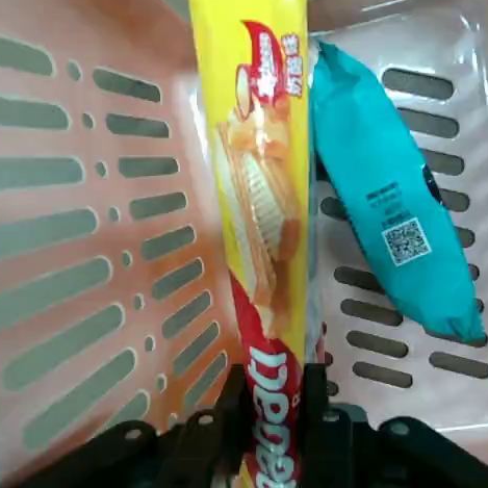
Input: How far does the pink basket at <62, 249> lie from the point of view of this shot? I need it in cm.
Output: It's 11.9 cm away.
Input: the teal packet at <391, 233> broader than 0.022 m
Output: Yes
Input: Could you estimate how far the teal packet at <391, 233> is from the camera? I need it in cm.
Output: 15.8 cm from the camera.
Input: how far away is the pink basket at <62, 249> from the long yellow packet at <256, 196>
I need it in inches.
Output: roughly 2.5 in
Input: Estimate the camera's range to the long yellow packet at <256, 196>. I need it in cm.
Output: It's roughly 10.0 cm from the lens.
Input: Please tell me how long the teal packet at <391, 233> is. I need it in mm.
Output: 122 mm.
